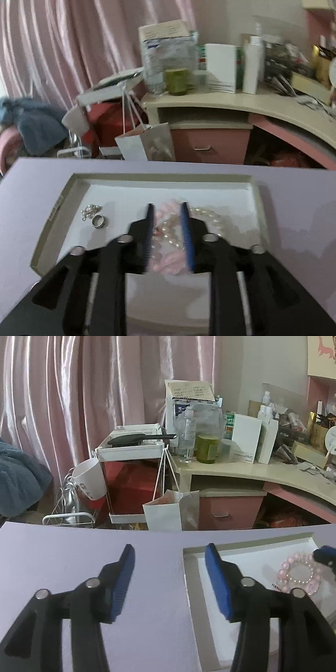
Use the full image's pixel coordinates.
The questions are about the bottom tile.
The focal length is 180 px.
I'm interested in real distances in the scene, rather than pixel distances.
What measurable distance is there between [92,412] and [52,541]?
68.4 centimetres

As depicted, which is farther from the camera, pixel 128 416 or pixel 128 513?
pixel 128 416

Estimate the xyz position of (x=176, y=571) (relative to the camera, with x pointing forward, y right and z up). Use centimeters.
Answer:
(26.5, 1.2, -10.5)

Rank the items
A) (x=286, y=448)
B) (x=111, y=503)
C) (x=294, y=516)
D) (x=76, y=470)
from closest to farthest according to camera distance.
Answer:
1. (x=76, y=470)
2. (x=111, y=503)
3. (x=286, y=448)
4. (x=294, y=516)

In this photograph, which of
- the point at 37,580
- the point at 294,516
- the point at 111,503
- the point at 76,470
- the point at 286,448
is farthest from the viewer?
the point at 294,516

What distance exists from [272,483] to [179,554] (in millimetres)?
554

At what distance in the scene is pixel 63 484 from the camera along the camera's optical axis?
70.3 centimetres

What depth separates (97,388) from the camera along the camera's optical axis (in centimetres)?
68.3

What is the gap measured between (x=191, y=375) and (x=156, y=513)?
706mm

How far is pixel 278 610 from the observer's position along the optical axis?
0.198ft

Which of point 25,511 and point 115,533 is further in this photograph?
point 25,511

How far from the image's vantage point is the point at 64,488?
670 millimetres

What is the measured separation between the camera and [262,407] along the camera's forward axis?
2.405ft

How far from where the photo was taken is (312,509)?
21.63 inches

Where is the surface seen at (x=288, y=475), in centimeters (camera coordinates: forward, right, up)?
(61.0, 49.6, 11.7)

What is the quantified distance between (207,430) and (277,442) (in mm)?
466

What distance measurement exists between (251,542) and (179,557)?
0.129 meters

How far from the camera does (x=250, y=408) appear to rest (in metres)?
0.819

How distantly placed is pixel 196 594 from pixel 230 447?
22.90 inches

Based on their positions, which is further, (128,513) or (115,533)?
(128,513)

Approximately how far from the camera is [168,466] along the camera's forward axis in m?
0.560

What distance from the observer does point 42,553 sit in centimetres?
27.3

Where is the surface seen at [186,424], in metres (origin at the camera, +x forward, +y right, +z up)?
(0.538, 0.058, 0.258)
